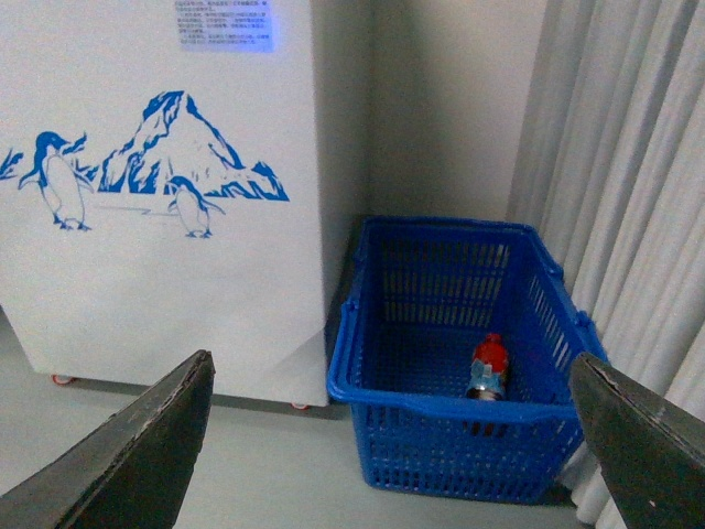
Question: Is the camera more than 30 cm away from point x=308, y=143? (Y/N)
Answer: Y.

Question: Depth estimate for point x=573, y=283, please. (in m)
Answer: 0.647 m.

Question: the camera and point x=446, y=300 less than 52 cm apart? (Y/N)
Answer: N.

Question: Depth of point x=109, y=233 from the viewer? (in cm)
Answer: 58.8 cm.

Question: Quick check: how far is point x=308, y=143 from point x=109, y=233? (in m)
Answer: 0.306 m.

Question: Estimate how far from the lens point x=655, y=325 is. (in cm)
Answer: 45.1 cm.

